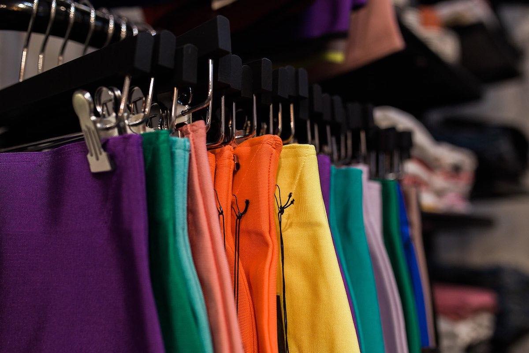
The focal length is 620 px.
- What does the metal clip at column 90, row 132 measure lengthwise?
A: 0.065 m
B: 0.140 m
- A
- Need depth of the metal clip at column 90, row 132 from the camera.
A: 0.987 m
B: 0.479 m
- B
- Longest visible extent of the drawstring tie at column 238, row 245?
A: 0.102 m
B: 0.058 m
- A
